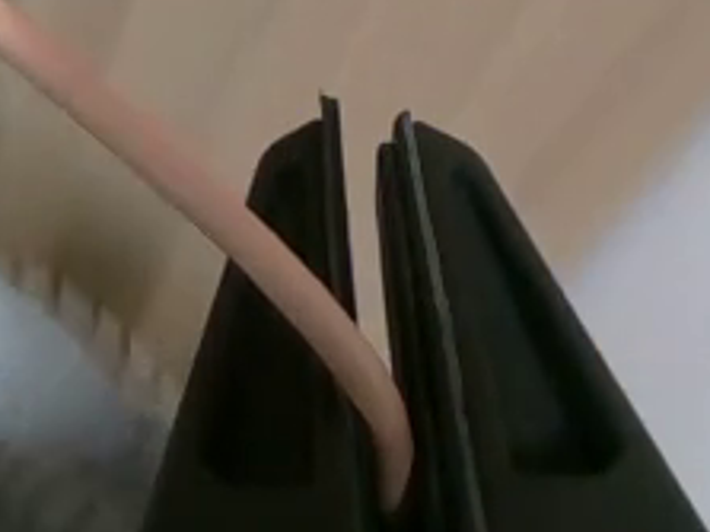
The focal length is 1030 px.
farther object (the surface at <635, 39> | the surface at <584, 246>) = The surface at <584, 246>
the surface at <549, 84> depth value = 91.3 cm
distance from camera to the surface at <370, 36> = 84.4 cm
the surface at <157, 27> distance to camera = 79.8 cm
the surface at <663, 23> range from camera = 87.7 cm
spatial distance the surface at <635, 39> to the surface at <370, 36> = 22.8 cm
